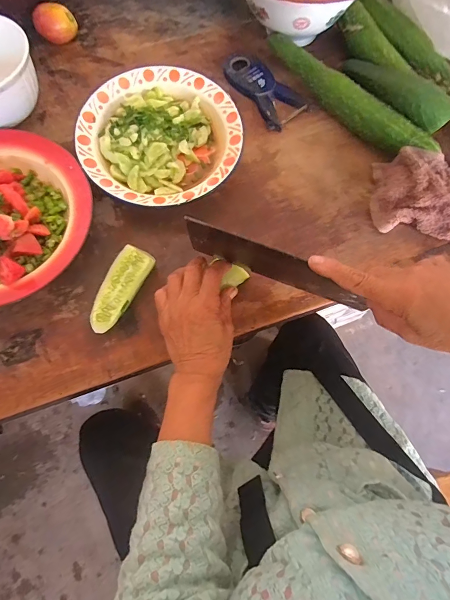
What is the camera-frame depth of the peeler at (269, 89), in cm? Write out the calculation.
Opposite edges: (233, 54), (289, 120)
True size across the line of sight ~ 12.8 cm
Apparent size = sqrt((289 - 233)**2 + (120 - 54)**2) = 87 px
Focal length ~ 370 px
Depth = focal length * true size / apparent size = 370 * 12.8 / 87 = 54.4 cm
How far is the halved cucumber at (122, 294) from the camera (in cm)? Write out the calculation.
Opposite edges: (144, 251), (93, 331)
True size across the line of sight ~ 11.5 cm
Apparent size = sqrt((144 - 93)**2 + (331 - 251)**2) = 95 px
Depth = focal length * true size / apparent size = 370 * 11.5 / 95 = 44.8 cm
